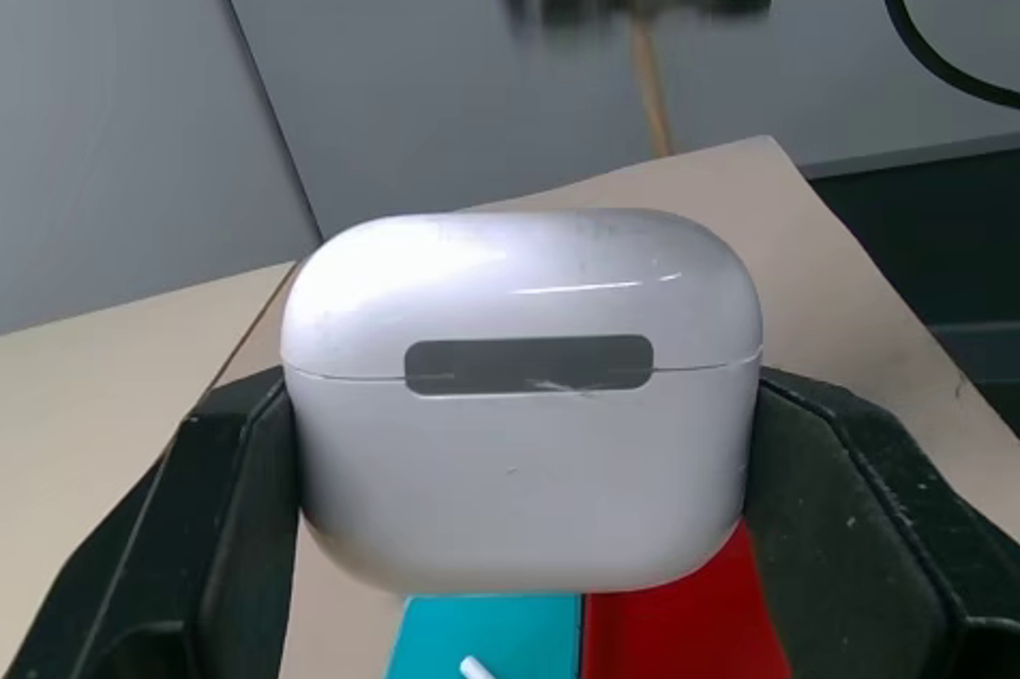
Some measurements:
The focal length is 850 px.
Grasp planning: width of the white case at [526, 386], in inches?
approximately 1.8 inches
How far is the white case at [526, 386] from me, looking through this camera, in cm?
approximately 8.7 centimeters
